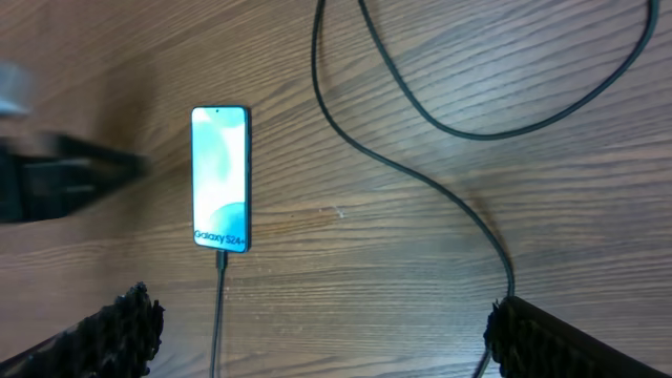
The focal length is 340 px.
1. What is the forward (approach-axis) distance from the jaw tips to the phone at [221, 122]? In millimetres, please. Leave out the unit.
286
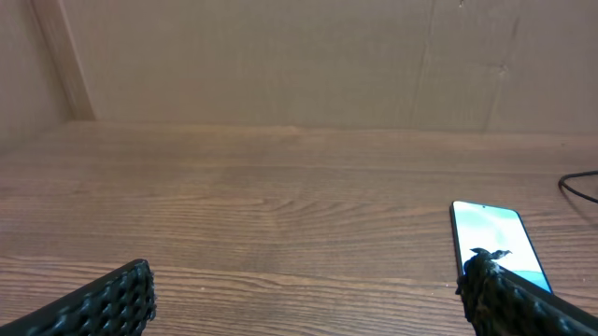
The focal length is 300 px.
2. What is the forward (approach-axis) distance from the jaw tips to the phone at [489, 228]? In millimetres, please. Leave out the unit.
209
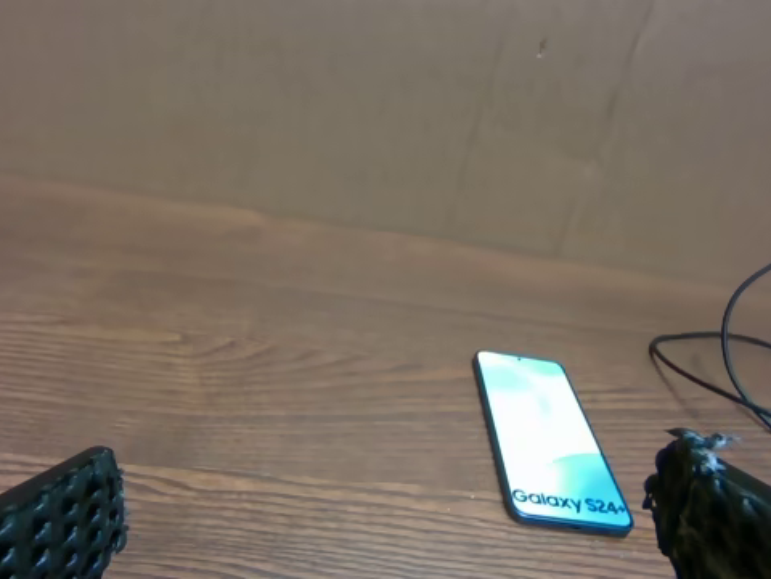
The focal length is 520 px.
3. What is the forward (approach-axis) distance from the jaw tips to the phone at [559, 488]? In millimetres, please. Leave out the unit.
162
